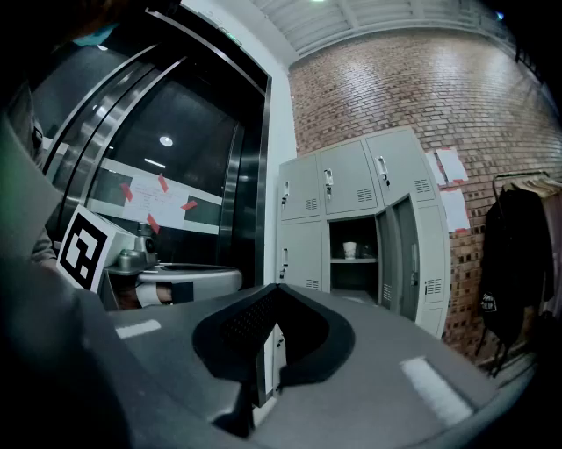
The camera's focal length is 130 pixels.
The distance of pixel (363, 131) from the white cup at (350, 251) is about 118 cm.
The distance of pixel (304, 210) from pixel (176, 165) is about 79 cm.
The distance of pixel (200, 180) from pixel (327, 267) is about 88 cm.
The distance of pixel (201, 236) from pixel (182, 278) is about 69 cm.
Between pixel (363, 131) and pixel (327, 267), the lens is nearest to pixel (327, 267).
From the lens, the white cup at (350, 251) is about 66 cm away.
